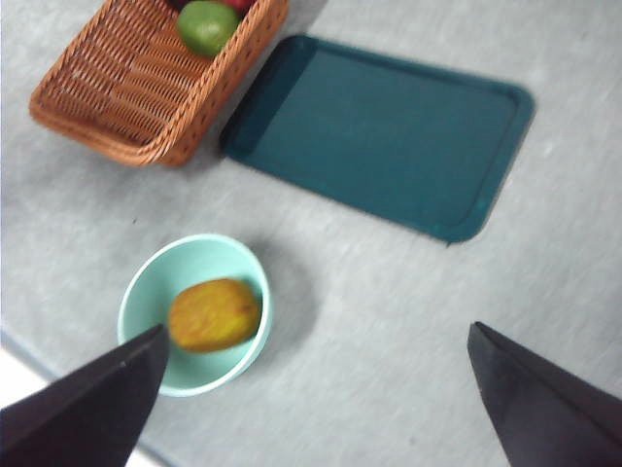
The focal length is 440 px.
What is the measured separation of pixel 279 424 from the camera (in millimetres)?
336

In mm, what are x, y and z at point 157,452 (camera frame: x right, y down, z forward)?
(-128, 175, 350)

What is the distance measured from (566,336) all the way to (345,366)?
0.160 m

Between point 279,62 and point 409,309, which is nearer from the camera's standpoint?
point 409,309

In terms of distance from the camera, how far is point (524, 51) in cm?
41.0

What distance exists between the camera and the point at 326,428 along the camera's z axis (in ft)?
1.072

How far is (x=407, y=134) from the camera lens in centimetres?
40.2

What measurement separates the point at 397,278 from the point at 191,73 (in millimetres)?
321

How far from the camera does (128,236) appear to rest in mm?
436

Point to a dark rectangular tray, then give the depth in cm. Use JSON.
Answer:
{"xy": [379, 132], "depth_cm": 41.0}

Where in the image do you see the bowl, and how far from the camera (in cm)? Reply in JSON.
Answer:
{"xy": [160, 293], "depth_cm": 36.8}

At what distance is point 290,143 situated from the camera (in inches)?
16.90

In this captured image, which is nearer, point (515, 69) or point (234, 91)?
point (515, 69)

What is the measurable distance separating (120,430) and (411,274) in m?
0.284

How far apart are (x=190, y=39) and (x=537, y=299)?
40.1 centimetres

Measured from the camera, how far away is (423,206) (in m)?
0.371

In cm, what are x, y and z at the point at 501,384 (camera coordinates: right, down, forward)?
(4.3, 3.6, 10.3)

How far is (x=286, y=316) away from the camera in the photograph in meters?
0.368
